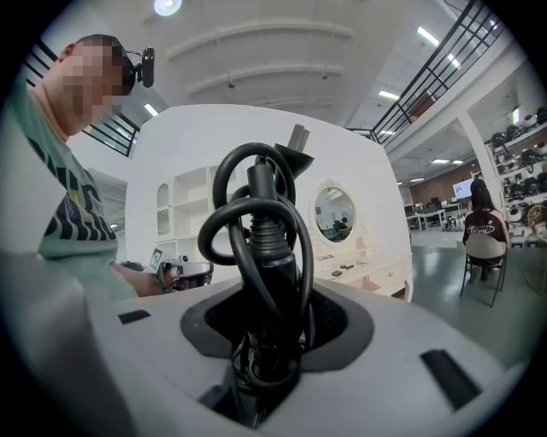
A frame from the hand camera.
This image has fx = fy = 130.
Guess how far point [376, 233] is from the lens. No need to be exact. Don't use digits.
One hundred twenty-one centimetres
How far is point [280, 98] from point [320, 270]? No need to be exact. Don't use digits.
Five hundred twenty-one centimetres
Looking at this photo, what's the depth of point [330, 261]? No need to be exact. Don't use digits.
One hundred ten centimetres
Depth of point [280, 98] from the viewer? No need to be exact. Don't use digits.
Three hundred fifty-eight centimetres
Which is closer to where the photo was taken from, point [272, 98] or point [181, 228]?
Point [181, 228]
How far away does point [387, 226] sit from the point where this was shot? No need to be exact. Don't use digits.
One hundred twenty-three centimetres
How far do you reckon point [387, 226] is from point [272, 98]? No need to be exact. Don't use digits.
Four hundred ninety-five centimetres
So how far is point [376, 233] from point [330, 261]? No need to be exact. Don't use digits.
Sixty-six centimetres
